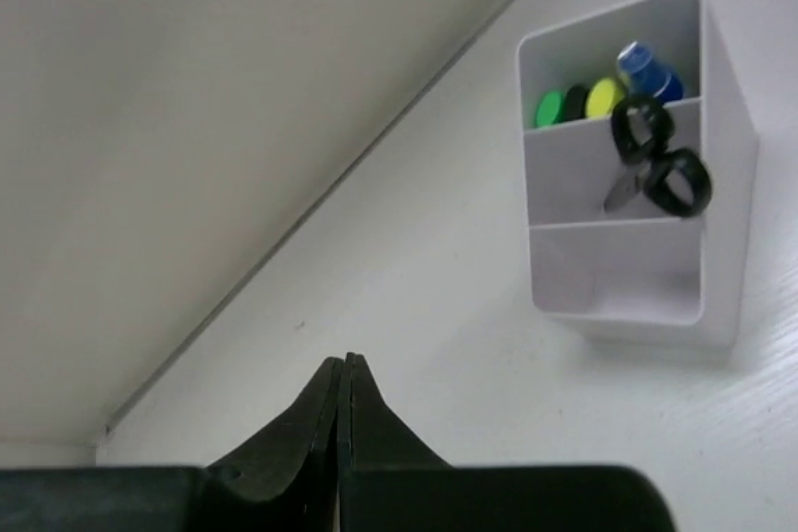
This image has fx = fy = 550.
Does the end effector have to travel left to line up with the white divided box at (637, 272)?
No
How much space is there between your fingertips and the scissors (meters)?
0.199
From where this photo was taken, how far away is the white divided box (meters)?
0.343
